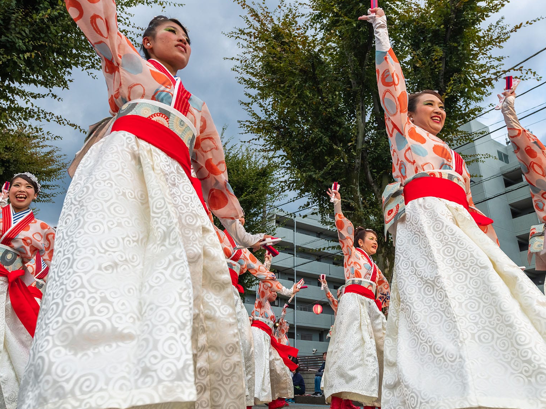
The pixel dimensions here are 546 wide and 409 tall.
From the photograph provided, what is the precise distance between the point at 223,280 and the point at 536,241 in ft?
10.7

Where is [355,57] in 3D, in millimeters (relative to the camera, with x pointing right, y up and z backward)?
(1872, 3336, -11108)

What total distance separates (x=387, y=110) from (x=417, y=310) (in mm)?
1266

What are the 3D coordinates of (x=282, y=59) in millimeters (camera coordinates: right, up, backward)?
(223, 3369, -11359)

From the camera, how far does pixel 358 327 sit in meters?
5.36

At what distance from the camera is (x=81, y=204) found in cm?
166

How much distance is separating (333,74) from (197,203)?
10.0m

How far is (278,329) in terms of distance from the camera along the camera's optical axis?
43.5 ft

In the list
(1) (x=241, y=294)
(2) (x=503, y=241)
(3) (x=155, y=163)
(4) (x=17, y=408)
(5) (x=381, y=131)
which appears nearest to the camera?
(4) (x=17, y=408)

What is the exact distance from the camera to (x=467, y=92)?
10.9 metres

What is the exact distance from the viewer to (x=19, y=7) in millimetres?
7872

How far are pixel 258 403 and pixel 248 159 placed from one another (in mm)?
9960

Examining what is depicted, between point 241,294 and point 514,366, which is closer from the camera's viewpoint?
point 514,366

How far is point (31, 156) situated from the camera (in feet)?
45.6

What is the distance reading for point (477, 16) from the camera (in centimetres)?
1067

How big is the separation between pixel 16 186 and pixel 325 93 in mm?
7639

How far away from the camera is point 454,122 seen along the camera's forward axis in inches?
433

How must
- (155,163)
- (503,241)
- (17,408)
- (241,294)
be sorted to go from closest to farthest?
(17,408), (155,163), (241,294), (503,241)

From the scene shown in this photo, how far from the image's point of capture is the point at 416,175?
280 cm

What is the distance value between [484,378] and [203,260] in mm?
1190

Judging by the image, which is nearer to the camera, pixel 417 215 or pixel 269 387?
pixel 417 215

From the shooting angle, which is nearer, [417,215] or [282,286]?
[417,215]

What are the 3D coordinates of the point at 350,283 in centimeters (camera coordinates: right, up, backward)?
(91, -93, -577)
